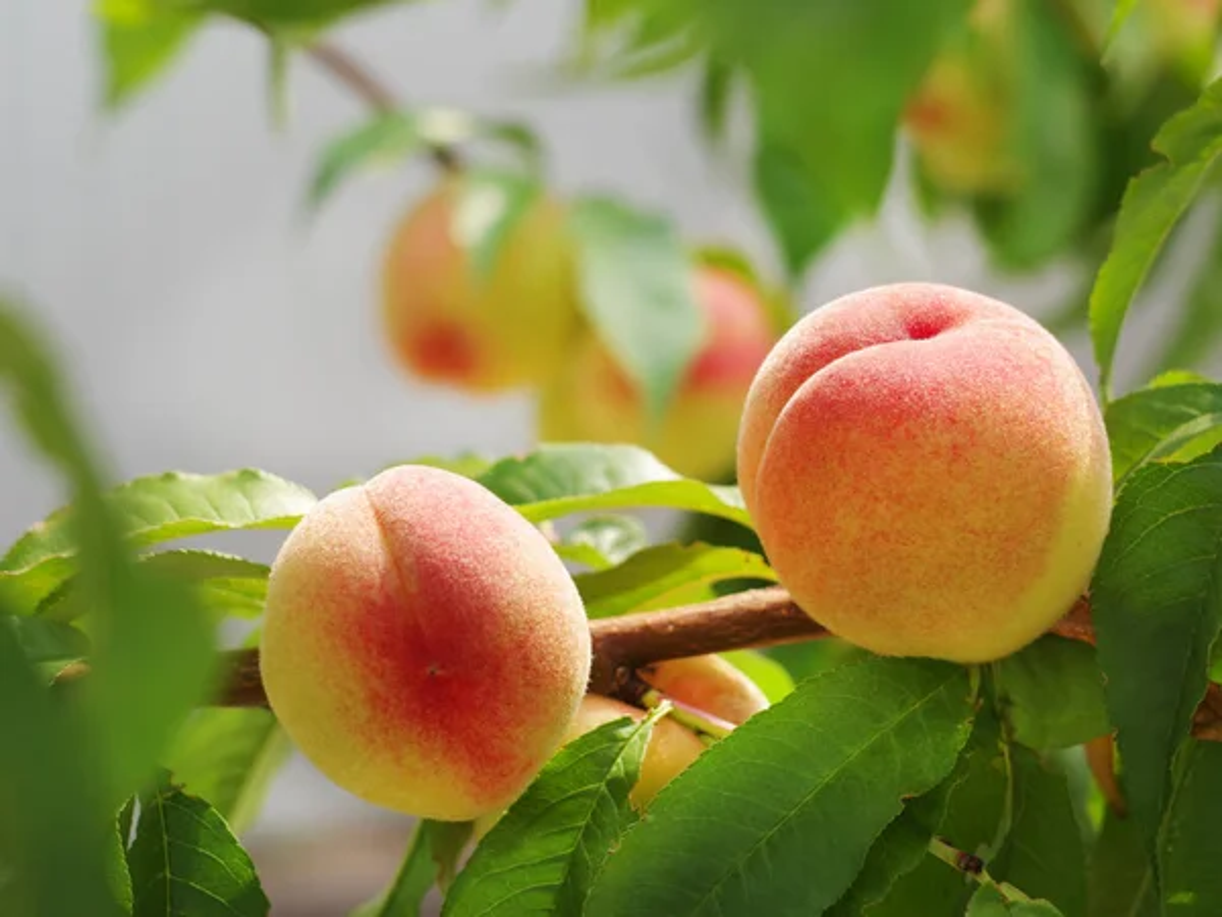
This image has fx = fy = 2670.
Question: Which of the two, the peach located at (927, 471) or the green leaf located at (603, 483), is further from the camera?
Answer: The green leaf

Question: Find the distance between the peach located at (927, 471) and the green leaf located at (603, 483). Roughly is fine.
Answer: ~107 millimetres

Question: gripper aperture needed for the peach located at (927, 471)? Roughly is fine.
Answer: ~69 millimetres

